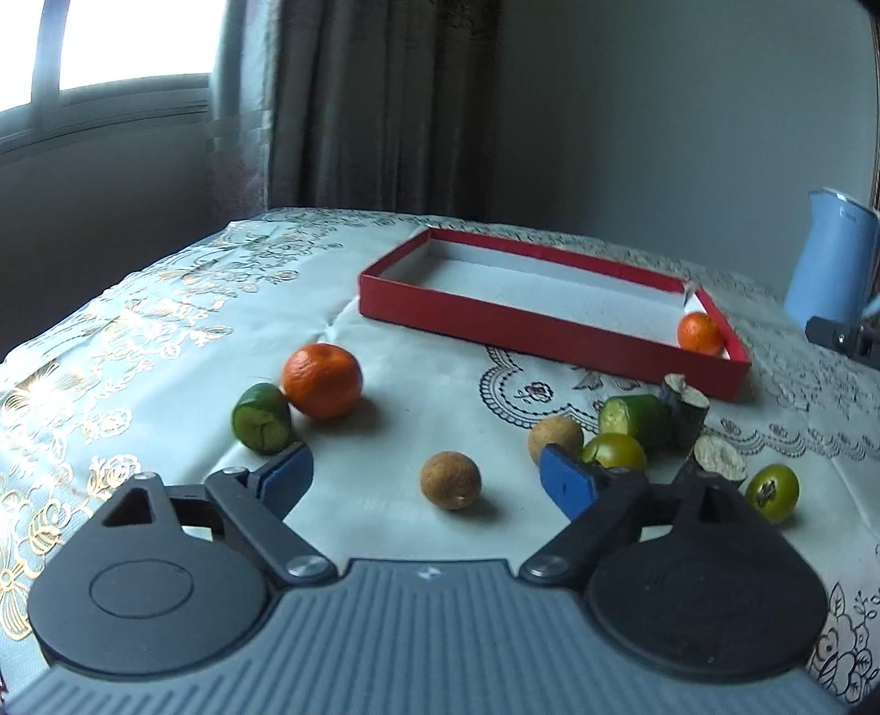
Which way does the green fruit at column 261, row 413 need to move, left or right, to be horizontally centred in the photo?
Answer:
Right
Left or right: which way does the shallow red box at column 597, row 314 travel to reach the brown round fruit at column 450, row 482 in this shot?
Answer:
Left
With respect to the picture, does the shallow red box at column 597, row 314 head down or up to reach the brown round fruit at column 450, row 482?
Answer:
Down
If the fingers spread to 0.056 meters, is the brown round fruit at column 450, row 482 too wide for them? Answer yes or no.
Answer:
No
in terms of distance from the camera, is the shallow red box at column 597, row 314 farther or closer than the brown round fruit at column 450, row 482?
Answer:
Farther
